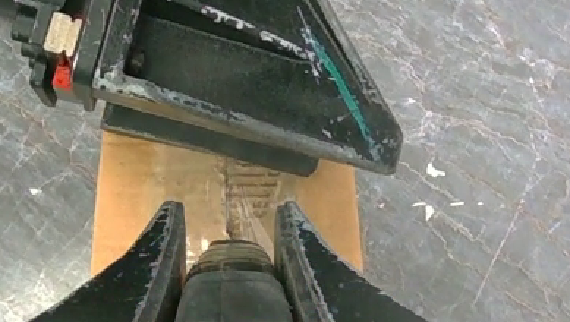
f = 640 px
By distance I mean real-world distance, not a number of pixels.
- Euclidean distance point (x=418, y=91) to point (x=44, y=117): 23cm
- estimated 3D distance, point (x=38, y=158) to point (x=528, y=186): 28cm
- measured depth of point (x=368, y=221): 36cm
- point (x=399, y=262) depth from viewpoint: 35cm
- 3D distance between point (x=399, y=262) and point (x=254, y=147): 16cm
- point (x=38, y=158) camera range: 35cm
